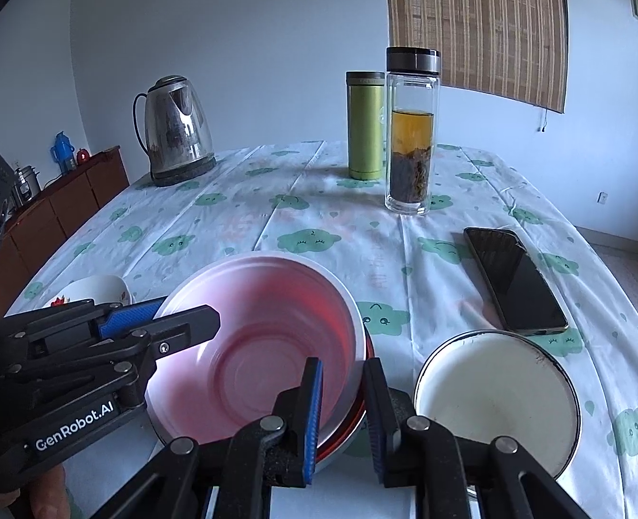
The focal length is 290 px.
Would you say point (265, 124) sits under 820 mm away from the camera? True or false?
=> False.
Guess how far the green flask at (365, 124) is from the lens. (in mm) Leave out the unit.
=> 429
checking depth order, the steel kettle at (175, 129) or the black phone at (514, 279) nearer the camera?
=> black phone
